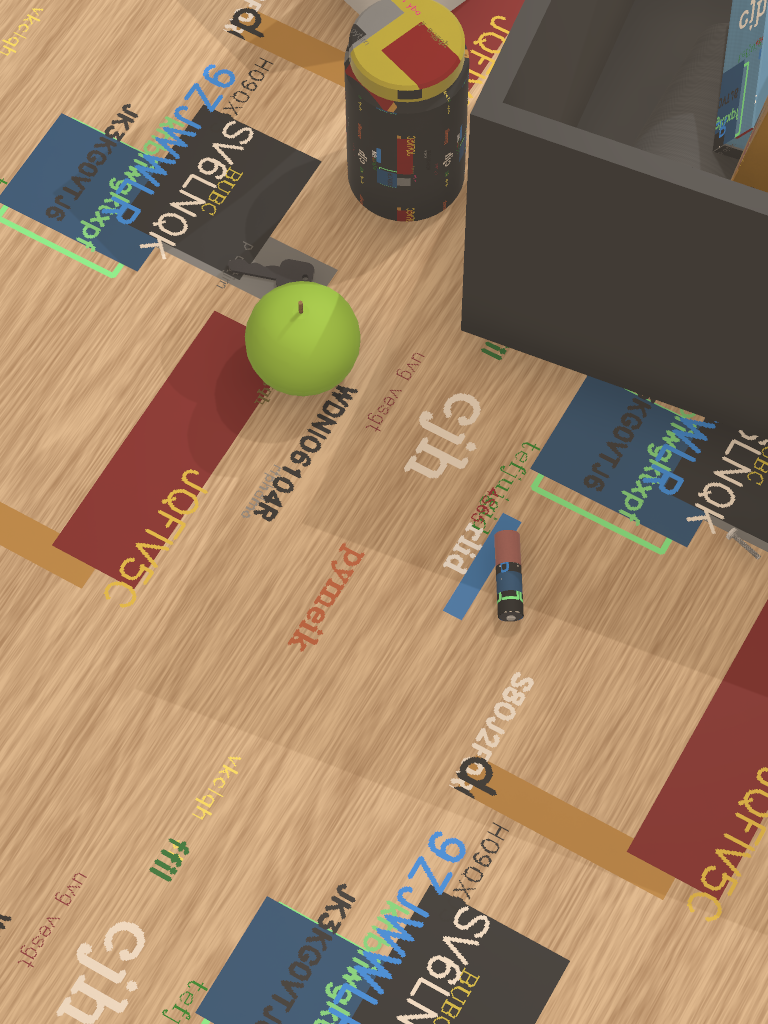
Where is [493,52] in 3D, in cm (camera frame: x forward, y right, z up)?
(164.8, 6.7, 28.2)

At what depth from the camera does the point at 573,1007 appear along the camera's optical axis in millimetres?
1385

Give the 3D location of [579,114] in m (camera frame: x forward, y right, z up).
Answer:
(1.613, 0.118, 0.239)

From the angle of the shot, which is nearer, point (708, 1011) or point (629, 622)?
point (708, 1011)

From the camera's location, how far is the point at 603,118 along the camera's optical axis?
1.622 metres

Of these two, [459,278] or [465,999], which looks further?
[459,278]

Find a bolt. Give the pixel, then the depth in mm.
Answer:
(741, 542), 1496 mm

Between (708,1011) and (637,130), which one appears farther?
(637,130)

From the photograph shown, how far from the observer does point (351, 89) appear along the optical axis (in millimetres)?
1498

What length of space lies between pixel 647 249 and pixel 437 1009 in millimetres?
410

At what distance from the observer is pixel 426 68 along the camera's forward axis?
1476mm

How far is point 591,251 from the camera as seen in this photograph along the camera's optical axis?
1.431 meters

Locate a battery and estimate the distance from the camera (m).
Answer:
[508,575], 1.477 m

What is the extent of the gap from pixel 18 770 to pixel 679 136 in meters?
0.513

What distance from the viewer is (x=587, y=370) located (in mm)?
1543

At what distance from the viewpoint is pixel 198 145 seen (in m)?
1.619

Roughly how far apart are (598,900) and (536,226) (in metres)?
0.358

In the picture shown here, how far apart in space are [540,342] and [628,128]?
16.8 centimetres

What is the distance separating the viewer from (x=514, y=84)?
1.380 metres
